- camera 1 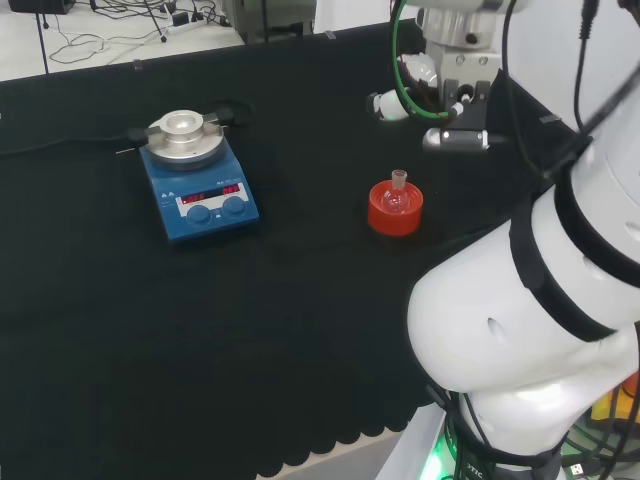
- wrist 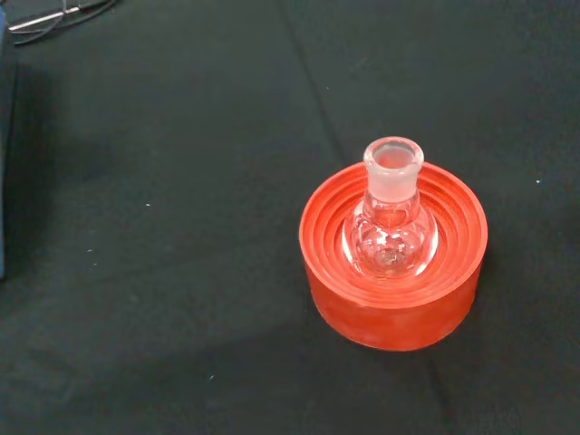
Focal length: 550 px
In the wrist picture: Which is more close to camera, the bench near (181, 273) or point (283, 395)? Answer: point (283, 395)
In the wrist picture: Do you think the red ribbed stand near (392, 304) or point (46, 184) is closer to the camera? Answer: the red ribbed stand near (392, 304)
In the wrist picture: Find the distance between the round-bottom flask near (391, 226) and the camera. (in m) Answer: ~0.274 metres
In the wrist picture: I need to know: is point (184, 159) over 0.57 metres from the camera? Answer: no
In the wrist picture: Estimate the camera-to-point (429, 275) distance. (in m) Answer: ~0.282 metres
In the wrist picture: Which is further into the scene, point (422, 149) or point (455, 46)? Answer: point (455, 46)
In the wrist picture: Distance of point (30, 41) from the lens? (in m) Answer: ~0.534 metres
